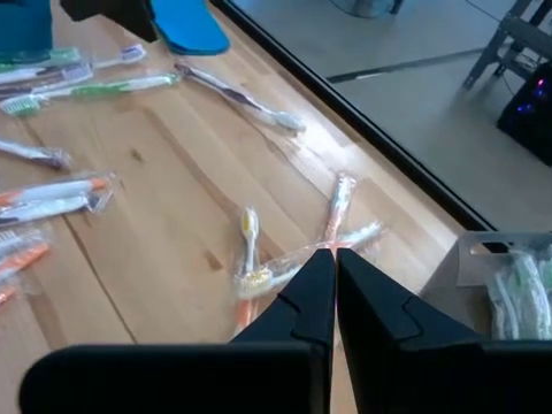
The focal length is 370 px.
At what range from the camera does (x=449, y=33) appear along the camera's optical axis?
137.36 inches

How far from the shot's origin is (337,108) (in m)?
0.523

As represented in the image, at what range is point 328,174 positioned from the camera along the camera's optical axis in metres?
0.438

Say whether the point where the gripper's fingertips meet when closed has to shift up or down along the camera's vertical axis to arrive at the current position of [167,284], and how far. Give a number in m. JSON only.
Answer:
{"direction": "down", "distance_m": 0.044}

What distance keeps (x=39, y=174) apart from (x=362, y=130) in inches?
14.54

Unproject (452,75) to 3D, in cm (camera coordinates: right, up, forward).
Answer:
(141.4, 105.5, 288.0)

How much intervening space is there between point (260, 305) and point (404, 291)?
245mm

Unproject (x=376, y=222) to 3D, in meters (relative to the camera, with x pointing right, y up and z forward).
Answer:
(0.107, -0.016, 0.391)

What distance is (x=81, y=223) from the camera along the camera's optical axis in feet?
1.063

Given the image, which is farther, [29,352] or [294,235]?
[294,235]

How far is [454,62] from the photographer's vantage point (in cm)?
307.1

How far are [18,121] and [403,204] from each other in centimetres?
41.1

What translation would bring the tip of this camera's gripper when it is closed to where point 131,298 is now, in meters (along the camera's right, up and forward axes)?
(-0.128, -0.051, 0.184)

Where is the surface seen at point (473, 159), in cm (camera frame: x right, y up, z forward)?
(119.4, 28.9, 217.5)

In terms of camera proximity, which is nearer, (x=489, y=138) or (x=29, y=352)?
(x=29, y=352)

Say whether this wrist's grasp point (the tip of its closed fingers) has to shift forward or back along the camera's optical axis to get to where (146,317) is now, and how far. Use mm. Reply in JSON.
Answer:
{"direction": "forward", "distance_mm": 177}

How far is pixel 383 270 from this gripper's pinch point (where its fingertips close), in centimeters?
27.2

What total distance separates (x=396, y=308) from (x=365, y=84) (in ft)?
8.447

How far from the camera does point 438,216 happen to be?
0.433 metres

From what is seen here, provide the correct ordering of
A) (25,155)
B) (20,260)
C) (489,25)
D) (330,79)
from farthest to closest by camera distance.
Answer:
(489,25)
(330,79)
(25,155)
(20,260)

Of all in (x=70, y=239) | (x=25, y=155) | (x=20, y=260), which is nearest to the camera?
(x=20, y=260)

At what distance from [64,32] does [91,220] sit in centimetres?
31.1

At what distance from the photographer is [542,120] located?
7.435 feet

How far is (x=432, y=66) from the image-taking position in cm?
291.2

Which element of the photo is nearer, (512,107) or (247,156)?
(247,156)

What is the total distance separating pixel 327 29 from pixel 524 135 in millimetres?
1636

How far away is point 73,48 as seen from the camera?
0.454m
